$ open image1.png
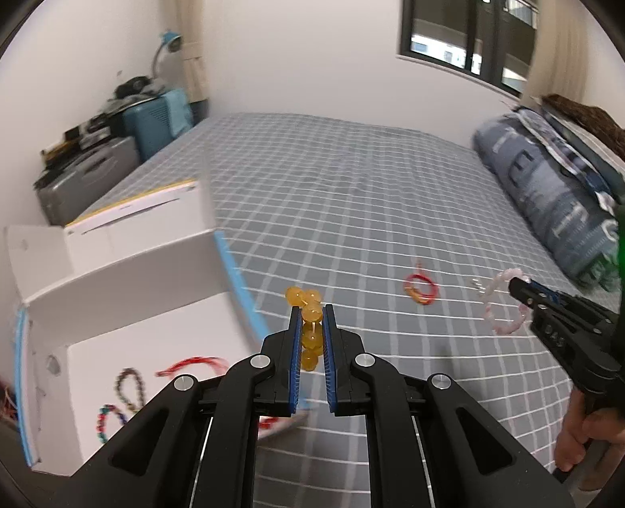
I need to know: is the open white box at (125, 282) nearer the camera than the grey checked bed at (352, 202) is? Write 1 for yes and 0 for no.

1

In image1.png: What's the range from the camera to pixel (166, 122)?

About 0.864m

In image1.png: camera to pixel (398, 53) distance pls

About 0.786m

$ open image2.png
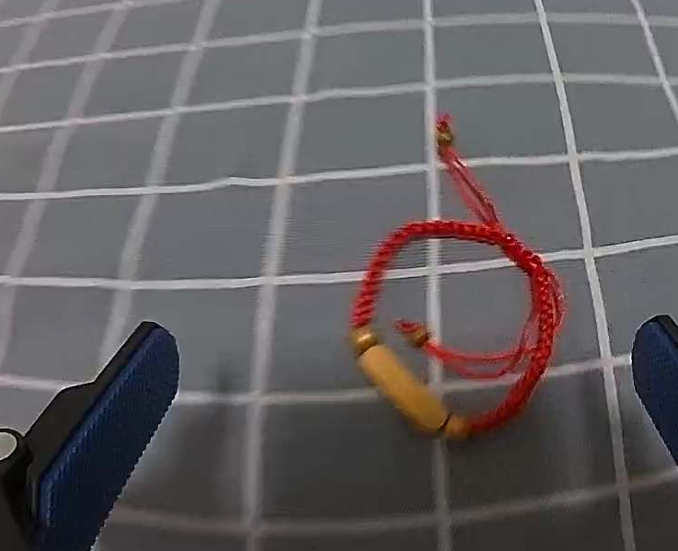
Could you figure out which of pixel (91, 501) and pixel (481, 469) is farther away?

Pixel (481, 469)

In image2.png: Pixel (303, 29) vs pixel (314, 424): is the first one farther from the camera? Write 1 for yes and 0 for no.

1

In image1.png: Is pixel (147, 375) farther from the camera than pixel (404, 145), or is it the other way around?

Pixel (404, 145)

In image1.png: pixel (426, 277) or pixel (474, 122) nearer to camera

Pixel (426, 277)

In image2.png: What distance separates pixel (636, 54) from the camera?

About 0.195m

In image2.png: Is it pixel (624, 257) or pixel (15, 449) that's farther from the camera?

Pixel (624, 257)

